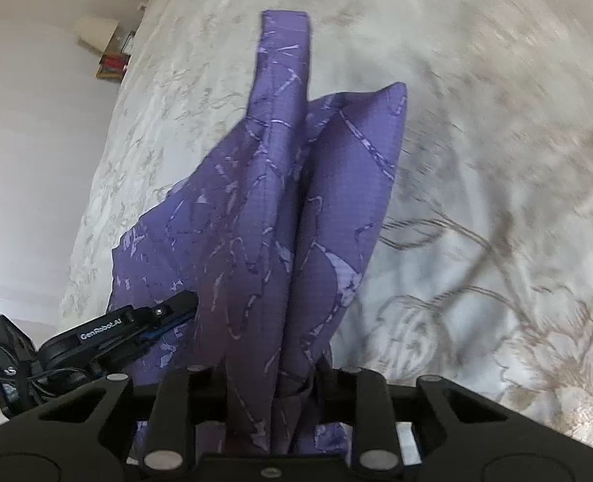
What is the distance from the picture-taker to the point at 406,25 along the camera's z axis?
17.8 centimetres

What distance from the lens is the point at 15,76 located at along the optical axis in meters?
1.309

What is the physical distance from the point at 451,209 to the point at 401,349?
0.199ft

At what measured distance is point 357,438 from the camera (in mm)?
61

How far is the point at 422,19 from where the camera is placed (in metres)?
0.169

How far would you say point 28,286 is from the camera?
1.293m

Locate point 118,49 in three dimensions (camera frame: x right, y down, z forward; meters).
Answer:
(-0.891, -1.020, 1.541)

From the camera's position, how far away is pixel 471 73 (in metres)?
0.136

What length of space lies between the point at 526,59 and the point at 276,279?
0.133 metres

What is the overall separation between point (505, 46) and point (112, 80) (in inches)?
80.20

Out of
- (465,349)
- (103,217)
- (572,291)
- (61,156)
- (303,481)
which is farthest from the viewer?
(61,156)

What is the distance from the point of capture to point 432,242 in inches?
5.56

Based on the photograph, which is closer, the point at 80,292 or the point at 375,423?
the point at 375,423

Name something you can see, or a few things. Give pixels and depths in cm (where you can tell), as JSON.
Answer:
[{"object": "cover", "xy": [514, 192], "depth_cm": 11.2}, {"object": "garment", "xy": [294, 221]}]

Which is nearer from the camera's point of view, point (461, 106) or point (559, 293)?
point (559, 293)

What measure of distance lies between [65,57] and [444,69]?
2.101m

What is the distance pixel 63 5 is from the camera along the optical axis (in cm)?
135.6

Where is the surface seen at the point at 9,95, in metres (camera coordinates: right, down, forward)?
(-1.392, -0.778, 1.286)
